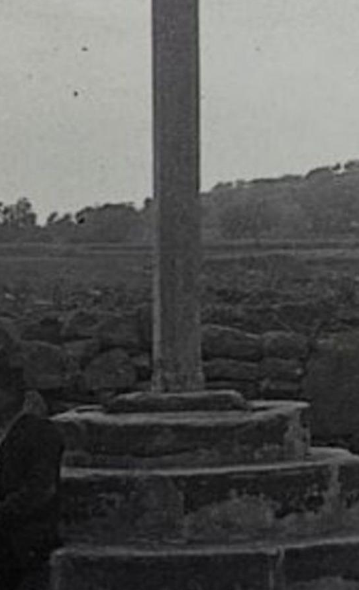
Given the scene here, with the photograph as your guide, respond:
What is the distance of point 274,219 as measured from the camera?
2382cm

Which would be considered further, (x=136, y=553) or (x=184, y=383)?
(x=184, y=383)

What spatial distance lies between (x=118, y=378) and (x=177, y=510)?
3.19m

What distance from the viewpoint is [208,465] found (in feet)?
25.3

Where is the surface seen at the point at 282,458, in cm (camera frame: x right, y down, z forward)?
(44, 70, 792)

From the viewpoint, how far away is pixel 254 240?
20.2 m

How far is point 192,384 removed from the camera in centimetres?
852

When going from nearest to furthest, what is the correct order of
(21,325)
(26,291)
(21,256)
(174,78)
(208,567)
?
(208,567), (174,78), (21,325), (26,291), (21,256)

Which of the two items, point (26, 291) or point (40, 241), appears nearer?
point (26, 291)

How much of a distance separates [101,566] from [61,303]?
519cm

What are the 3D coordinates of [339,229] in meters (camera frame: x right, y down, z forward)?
(1.98, -0.82, 22.70)

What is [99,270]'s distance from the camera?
16.6m

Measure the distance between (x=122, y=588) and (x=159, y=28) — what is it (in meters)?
2.72

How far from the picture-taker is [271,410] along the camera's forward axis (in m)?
8.14

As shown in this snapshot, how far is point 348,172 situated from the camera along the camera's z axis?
34038 millimetres

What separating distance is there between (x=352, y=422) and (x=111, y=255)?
6.22 meters

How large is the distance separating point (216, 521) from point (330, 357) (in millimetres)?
3890

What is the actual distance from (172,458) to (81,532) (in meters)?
0.51

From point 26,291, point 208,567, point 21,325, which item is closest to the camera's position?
point 208,567

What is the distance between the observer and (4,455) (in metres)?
7.39

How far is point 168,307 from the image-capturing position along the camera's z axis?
8484mm

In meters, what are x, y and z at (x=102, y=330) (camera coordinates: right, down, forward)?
(-0.44, 0.21, 10.66)

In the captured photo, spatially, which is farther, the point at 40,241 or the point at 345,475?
the point at 40,241
